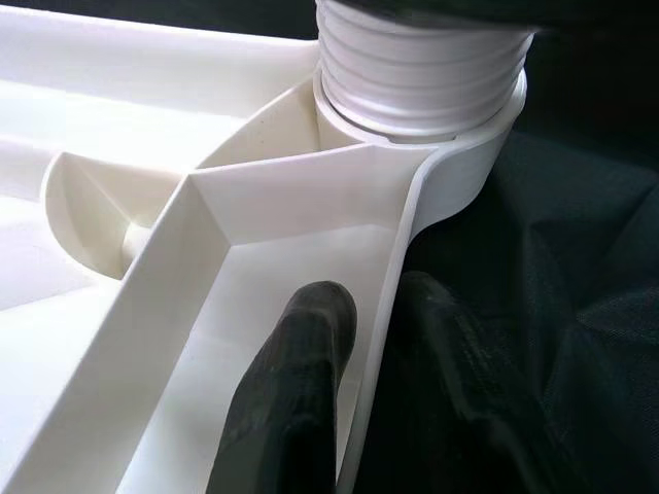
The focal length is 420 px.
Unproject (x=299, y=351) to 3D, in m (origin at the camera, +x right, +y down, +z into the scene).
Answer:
(-0.006, 0.016, 0.065)

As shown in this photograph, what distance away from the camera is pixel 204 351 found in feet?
0.398

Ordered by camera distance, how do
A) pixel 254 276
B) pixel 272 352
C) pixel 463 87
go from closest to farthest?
pixel 272 352 < pixel 463 87 < pixel 254 276

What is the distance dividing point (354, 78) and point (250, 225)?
0.189 feet

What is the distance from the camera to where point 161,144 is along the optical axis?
6.33 inches

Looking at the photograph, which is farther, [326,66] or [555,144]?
[555,144]

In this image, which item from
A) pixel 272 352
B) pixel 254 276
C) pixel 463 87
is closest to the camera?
pixel 272 352

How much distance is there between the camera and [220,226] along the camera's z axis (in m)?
0.132

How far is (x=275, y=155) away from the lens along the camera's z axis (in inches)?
5.29

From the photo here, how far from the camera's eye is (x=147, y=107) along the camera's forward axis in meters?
0.169

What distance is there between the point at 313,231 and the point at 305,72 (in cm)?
5.6

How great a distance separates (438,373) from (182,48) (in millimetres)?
146

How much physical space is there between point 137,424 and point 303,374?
7.3 cm

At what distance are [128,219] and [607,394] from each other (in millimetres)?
150

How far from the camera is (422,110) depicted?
96 mm

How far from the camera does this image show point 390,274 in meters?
0.086

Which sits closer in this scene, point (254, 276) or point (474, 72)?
point (474, 72)

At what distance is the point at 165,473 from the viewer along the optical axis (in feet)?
0.345

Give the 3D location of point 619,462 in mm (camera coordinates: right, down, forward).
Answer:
(61, 47, 90)

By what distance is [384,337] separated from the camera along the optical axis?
0.077 m

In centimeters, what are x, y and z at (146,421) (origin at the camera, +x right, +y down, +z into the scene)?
(-5.2, 4.8, 11.1)

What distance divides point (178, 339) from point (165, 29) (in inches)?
4.42

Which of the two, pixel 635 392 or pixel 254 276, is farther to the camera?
pixel 254 276
